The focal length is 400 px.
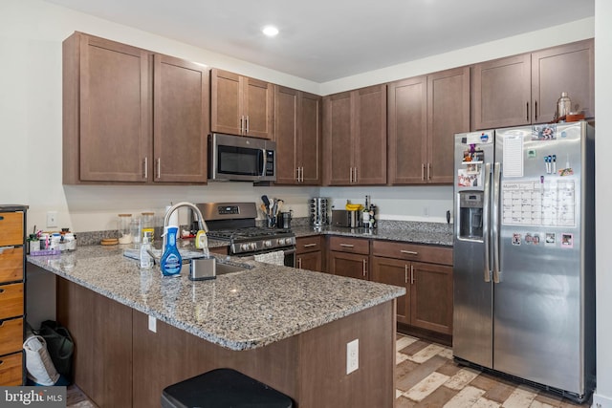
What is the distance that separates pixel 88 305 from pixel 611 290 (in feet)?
10.1

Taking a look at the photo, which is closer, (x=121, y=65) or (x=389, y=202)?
(x=121, y=65)

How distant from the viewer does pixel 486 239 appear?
2803 millimetres

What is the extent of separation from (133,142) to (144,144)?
0.09 m

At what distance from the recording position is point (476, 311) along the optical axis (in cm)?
291

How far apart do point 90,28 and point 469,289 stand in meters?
3.44

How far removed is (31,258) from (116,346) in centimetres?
86

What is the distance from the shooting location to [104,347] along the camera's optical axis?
7.32 ft

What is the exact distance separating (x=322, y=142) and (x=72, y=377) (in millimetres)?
3149

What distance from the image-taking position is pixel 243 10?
116 inches

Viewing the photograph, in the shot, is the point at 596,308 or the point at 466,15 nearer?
the point at 596,308

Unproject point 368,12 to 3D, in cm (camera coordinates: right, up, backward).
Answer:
(46, 141, -297)

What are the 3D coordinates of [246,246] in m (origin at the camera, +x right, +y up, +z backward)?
(-0.49, -0.35, -3.32)

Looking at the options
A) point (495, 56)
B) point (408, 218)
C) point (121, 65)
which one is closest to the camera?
point (121, 65)

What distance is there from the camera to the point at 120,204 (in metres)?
3.27

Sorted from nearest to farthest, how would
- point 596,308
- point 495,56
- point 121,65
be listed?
1. point 596,308
2. point 121,65
3. point 495,56

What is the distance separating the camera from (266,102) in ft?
13.0

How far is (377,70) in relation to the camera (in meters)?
4.36

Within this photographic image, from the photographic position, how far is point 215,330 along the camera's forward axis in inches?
46.5

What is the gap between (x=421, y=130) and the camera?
3740 millimetres

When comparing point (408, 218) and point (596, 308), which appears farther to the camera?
point (408, 218)

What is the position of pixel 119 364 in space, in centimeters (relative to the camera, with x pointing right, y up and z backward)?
(-98, -84, -212)

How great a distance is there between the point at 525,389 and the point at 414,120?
2342mm
